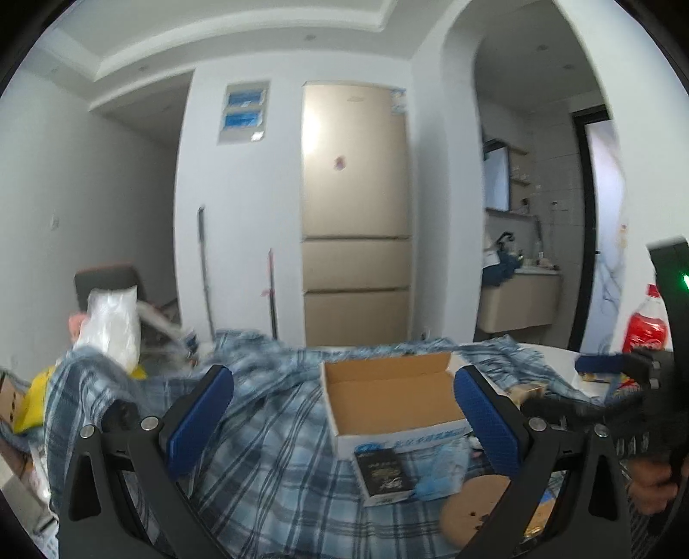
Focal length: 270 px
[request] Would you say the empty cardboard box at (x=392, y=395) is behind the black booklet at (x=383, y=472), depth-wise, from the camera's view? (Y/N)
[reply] Y
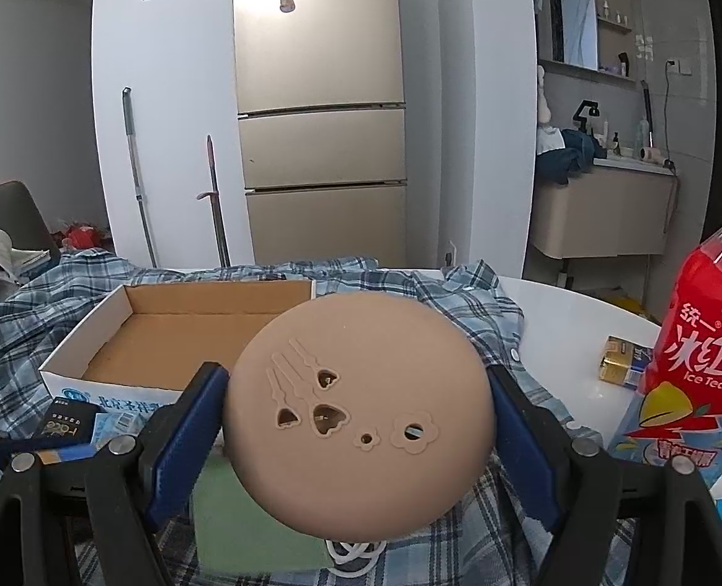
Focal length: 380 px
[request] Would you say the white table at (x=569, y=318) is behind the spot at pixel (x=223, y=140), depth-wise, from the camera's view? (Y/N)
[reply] N
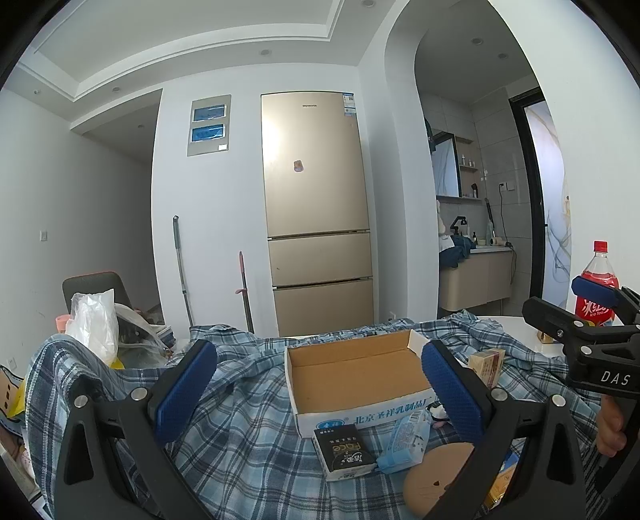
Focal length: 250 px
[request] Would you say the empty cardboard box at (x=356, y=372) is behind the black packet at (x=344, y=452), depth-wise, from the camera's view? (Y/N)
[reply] Y
